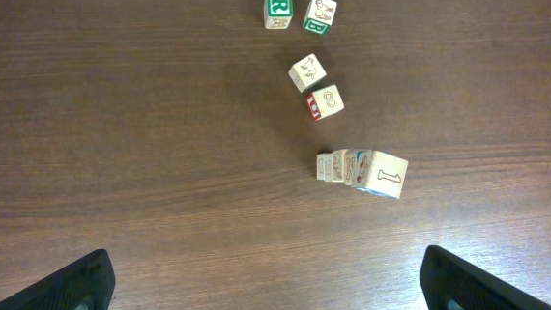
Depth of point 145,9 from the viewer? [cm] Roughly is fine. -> Depth: 37 cm.
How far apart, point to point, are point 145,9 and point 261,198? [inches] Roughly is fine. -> Around 11 in, point to point.
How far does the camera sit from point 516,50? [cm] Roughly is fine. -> That's 45 cm.
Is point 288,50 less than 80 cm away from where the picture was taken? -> yes
